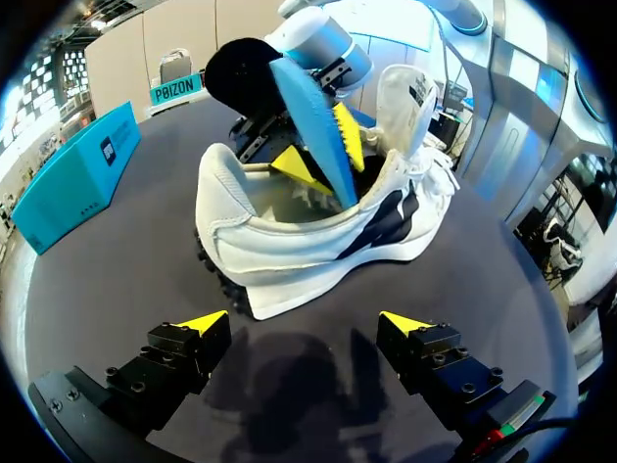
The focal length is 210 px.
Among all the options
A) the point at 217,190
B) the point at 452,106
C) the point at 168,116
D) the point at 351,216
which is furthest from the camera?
the point at 452,106

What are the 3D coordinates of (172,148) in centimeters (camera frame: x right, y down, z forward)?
(-29.6, -18.5, 35.7)

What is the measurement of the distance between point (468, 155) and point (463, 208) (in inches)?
19.27

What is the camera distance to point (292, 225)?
0.106 meters

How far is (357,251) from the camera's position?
155 mm

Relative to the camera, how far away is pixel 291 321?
156 millimetres

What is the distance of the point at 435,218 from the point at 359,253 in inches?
3.85

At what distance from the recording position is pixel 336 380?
0.125 metres

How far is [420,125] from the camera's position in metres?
0.104

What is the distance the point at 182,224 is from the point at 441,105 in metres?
2.796

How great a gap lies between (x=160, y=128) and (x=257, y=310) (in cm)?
65.4

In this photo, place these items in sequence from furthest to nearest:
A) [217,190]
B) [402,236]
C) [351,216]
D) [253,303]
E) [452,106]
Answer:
1. [452,106]
2. [402,236]
3. [253,303]
4. [351,216]
5. [217,190]

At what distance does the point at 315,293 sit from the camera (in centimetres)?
16.2

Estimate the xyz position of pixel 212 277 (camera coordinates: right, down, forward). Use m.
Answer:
(-0.090, 0.043, 0.176)

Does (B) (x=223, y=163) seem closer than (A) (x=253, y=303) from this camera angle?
Yes

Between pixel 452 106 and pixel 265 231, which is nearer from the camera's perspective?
pixel 265 231

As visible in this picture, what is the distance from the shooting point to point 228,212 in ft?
0.306

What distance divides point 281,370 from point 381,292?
109 mm

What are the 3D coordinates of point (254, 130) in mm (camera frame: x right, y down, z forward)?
(-50, -95, 173)

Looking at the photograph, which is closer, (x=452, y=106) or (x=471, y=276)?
(x=471, y=276)

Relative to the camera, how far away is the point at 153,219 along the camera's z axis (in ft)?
0.722

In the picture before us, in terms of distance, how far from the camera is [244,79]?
0.428ft

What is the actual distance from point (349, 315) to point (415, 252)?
0.310ft
